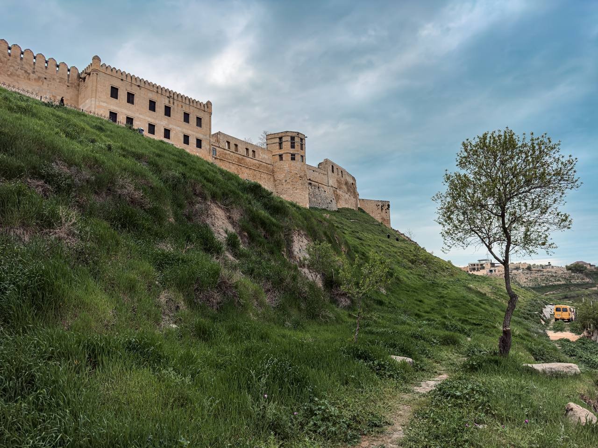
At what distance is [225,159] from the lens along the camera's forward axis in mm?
45469

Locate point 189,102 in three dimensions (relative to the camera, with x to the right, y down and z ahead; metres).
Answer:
(-13.76, -15.36, 39.66)

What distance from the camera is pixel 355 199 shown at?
3017 inches

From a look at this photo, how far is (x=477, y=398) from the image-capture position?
5.88 metres

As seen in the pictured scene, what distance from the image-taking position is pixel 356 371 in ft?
23.6

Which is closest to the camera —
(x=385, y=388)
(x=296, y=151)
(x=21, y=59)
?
(x=385, y=388)

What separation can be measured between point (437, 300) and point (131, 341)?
977 inches

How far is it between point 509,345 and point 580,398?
3899 millimetres

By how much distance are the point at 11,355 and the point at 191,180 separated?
11.2m

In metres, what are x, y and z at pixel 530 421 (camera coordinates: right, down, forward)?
(3.57, 3.04, 4.84)

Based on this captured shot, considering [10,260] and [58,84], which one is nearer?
[10,260]

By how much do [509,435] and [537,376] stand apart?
4.84 meters

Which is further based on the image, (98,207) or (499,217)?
(499,217)

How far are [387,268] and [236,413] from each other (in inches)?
346

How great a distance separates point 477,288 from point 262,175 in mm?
33840

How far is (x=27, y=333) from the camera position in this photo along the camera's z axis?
478 cm

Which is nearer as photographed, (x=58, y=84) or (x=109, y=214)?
(x=109, y=214)

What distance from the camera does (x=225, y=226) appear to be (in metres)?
14.1

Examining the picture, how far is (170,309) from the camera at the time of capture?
7.83 metres

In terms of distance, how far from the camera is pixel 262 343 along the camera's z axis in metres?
7.50

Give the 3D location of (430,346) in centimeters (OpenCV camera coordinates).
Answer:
(529, 490, 1261)

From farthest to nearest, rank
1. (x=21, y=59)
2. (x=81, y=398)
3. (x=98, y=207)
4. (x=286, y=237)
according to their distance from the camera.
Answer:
(x=21, y=59) → (x=286, y=237) → (x=98, y=207) → (x=81, y=398)

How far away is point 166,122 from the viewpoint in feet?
121
